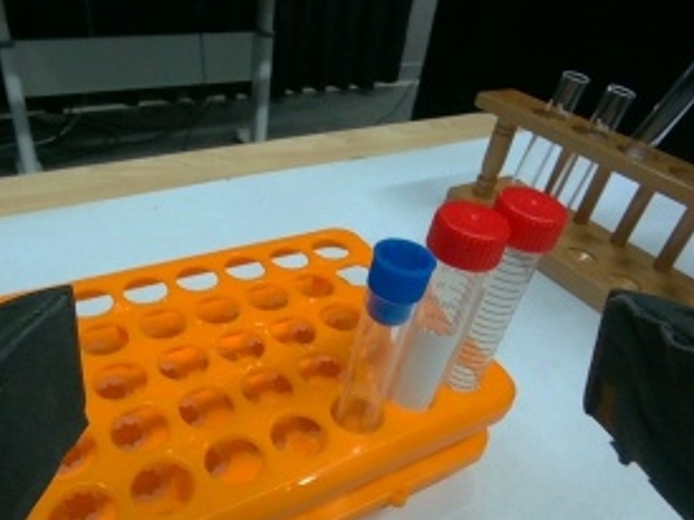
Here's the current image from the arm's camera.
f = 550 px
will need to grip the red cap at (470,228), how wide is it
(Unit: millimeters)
20 millimeters
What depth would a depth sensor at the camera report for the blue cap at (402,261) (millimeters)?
141 millimeters
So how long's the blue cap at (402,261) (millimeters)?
22 millimeters
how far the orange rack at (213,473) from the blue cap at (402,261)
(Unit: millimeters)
87 millimeters
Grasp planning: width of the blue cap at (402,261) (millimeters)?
15 millimeters
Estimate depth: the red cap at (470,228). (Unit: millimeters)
146 millimeters
